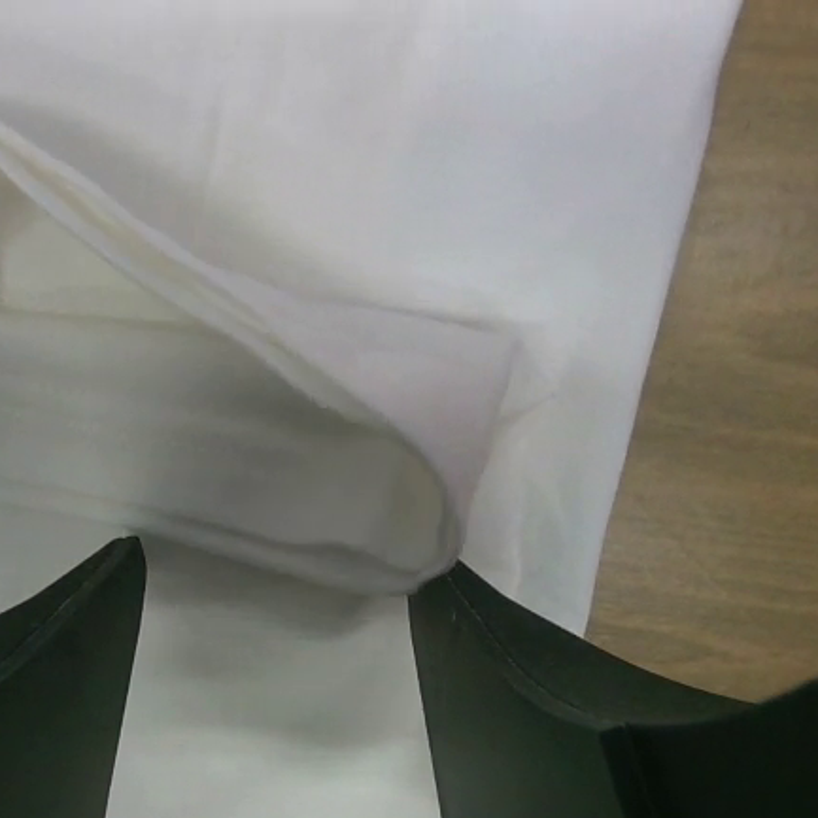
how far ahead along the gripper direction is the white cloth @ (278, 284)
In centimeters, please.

4.0 centimeters

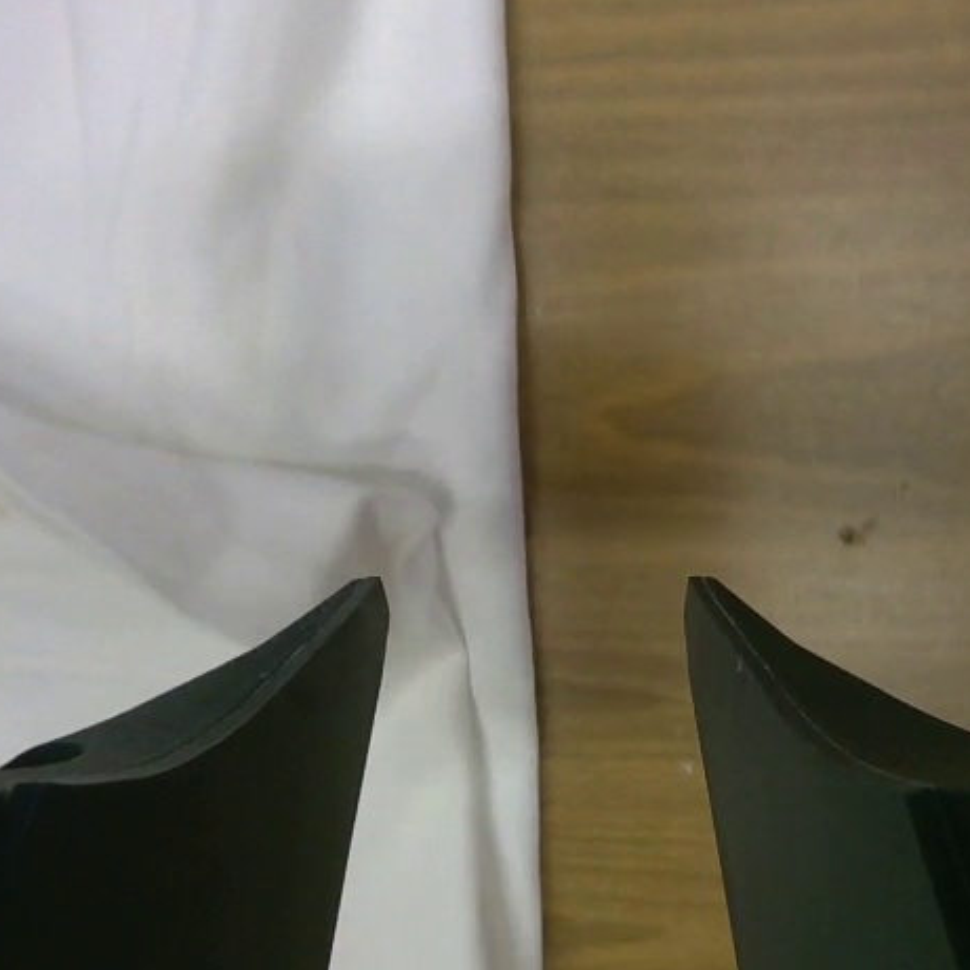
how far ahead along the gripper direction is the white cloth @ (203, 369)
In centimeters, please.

6.9 centimeters

